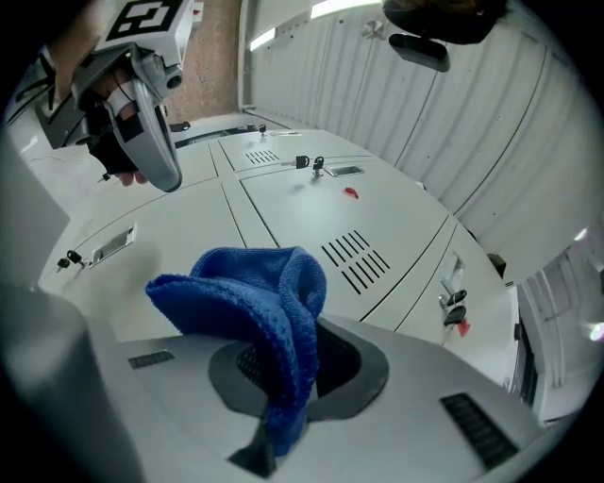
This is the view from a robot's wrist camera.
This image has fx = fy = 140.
Of pixel <343, 204> and pixel <312, 125>, nearest the camera position is pixel <343, 204>.
The distance from the camera to pixel <197, 152> is 29.0 cm.
Pixel <340, 196> sits 22.6 cm from the camera.
Of pixel <291, 235> and pixel <219, 164>, the camera is farther from pixel <219, 164>.
Pixel <237, 241> lies at roughly 15.0 cm from the camera.
From pixel <291, 235> to pixel <343, 204> it is 10.4 cm.
